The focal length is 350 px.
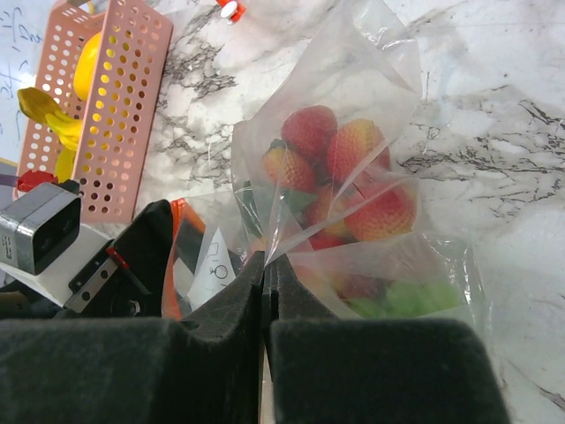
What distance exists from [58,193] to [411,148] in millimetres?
231

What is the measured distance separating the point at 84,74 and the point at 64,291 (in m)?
0.36

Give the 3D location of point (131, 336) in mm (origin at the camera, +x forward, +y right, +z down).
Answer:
(33, -15, 12)

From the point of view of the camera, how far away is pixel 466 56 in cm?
22.4

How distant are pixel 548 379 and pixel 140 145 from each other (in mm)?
454

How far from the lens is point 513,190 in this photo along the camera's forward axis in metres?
0.20

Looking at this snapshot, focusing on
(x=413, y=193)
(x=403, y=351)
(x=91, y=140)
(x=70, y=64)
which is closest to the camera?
(x=403, y=351)

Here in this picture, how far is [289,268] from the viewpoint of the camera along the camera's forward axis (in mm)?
120

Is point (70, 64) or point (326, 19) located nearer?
point (326, 19)

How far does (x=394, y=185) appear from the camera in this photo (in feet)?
0.71

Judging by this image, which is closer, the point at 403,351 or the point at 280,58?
the point at 403,351

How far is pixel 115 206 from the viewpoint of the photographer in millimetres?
435

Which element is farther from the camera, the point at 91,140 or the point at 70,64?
the point at 70,64

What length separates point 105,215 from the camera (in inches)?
16.98

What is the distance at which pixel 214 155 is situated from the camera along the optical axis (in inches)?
14.44

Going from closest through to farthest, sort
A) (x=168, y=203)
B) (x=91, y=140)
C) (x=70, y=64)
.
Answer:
1. (x=168, y=203)
2. (x=91, y=140)
3. (x=70, y=64)

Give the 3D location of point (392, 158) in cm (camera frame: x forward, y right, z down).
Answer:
(24.7, 7.7, -3.9)

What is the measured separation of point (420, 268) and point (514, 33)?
0.15m

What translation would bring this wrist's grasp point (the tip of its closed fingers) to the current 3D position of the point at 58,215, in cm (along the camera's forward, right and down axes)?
(5.5, -12.7, -1.7)

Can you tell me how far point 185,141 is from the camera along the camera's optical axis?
40.0 cm

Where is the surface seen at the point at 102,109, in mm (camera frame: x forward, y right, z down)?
(395, -208, -120)

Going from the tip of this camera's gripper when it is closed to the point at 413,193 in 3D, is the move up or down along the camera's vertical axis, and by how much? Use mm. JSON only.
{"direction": "up", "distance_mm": 31}

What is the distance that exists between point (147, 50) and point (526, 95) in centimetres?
40.2

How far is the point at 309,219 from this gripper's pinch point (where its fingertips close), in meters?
0.05

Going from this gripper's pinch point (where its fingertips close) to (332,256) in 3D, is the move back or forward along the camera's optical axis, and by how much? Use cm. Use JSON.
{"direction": "forward", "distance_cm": 5.0}

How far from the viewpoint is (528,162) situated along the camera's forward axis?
19.7 centimetres
